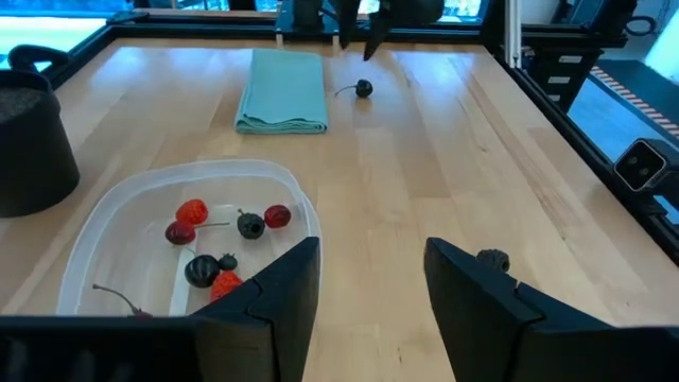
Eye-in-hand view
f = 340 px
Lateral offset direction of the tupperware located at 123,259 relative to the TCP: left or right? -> left
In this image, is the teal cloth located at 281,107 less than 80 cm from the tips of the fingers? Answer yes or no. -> Yes
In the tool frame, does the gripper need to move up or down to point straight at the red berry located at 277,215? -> down
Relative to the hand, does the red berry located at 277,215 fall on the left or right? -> left
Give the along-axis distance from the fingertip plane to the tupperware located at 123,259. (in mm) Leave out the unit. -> 152
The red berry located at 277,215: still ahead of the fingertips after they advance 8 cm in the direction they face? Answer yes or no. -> Yes
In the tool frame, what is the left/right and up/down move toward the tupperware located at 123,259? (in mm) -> 194 to the left, 92 down
